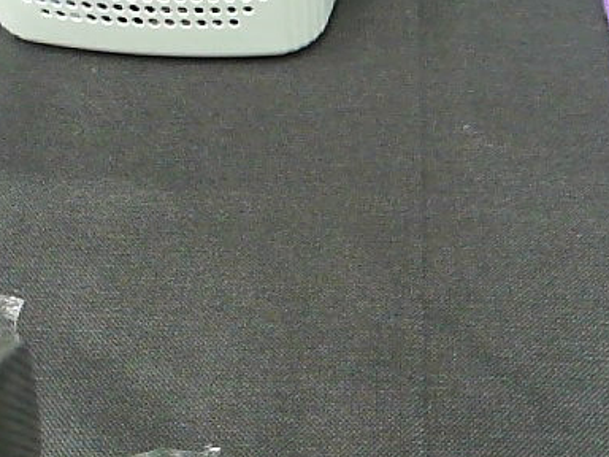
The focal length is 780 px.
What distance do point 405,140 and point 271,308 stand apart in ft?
0.456

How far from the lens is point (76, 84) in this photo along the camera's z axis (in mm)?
513

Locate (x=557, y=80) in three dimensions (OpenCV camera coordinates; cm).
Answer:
(16.5, -9.7, 49.9)

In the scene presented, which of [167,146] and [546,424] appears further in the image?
[167,146]

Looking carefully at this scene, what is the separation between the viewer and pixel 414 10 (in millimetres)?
545

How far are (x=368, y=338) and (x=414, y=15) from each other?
0.255 m

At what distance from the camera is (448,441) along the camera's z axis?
0.364m

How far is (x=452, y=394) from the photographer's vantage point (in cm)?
37.7

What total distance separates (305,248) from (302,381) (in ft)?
0.257

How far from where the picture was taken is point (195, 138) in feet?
1.582

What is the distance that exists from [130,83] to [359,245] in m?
0.194

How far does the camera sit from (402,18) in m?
0.540

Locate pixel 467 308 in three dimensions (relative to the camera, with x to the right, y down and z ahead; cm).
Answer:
(8.4, 4.1, 40.4)

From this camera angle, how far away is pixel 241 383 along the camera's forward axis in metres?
0.388

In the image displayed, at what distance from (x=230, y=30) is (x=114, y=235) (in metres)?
0.145

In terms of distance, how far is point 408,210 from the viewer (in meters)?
0.444

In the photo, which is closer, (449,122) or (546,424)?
(546,424)

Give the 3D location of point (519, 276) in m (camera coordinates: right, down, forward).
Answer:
(0.115, 0.026, 0.415)

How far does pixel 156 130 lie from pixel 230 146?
49 mm

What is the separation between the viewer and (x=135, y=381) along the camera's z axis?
1.290ft
